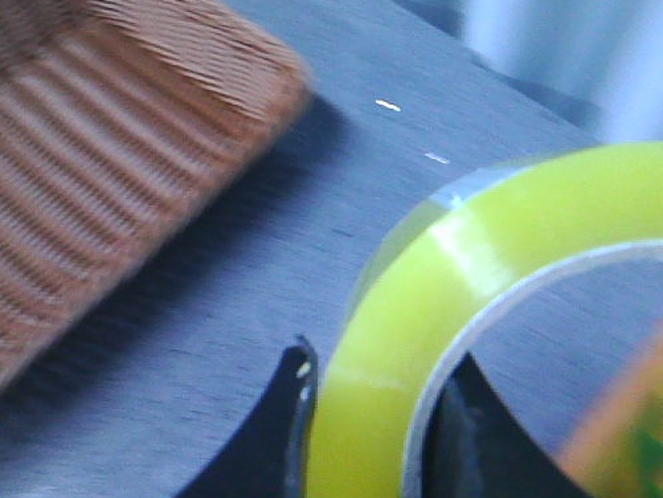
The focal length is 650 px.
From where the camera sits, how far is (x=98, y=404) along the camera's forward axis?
38.5 cm

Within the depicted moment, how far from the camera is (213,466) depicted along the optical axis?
0.261 ft

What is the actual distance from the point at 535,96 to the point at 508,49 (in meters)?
0.044

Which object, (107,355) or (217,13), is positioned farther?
(217,13)

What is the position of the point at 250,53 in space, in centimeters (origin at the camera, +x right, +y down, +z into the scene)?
(-5.5, -13.4, 44.1)

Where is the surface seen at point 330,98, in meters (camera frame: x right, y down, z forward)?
(-0.001, -0.117, 0.497)

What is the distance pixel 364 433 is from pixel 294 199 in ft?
1.216

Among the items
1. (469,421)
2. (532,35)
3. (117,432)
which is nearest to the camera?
(469,421)

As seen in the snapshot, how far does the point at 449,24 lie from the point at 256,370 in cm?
32.6

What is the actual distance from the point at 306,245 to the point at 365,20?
223 millimetres

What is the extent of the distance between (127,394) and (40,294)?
0.273ft

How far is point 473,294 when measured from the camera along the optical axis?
8.5cm

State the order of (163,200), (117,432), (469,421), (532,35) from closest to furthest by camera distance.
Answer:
(469,421) < (117,432) < (163,200) < (532,35)

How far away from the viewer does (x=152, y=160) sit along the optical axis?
0.453 m

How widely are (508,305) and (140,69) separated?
0.462m

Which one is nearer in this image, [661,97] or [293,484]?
[293,484]

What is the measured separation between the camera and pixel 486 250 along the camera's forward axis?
85 millimetres

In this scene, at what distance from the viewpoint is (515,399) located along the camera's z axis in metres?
0.389

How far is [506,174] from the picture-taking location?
0.090 metres

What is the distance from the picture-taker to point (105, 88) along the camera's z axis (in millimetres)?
483

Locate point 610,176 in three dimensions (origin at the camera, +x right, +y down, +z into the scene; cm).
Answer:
(3.6, -0.9, 8.3)

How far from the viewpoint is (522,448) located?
81mm
